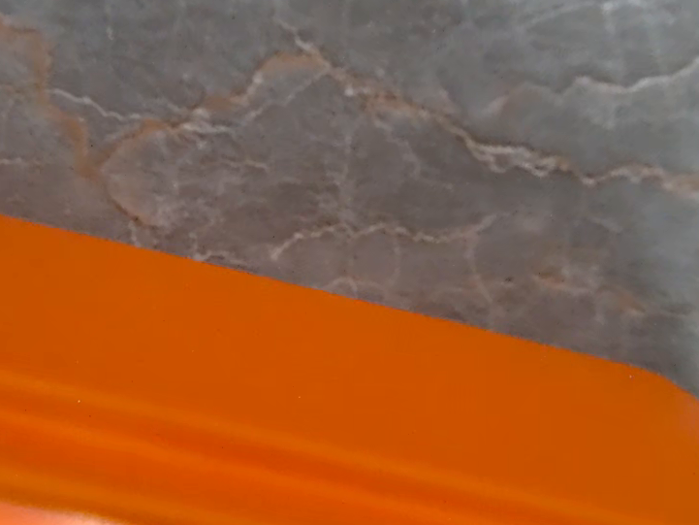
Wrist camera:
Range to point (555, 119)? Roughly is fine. 10cm
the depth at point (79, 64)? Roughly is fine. 9cm
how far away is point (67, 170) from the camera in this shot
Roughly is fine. 10cm
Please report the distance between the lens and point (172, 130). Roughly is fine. 10cm
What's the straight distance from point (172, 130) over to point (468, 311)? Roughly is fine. 5cm
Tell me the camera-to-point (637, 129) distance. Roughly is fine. 10cm
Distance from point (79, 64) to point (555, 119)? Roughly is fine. 7cm
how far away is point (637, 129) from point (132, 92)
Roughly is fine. 8cm
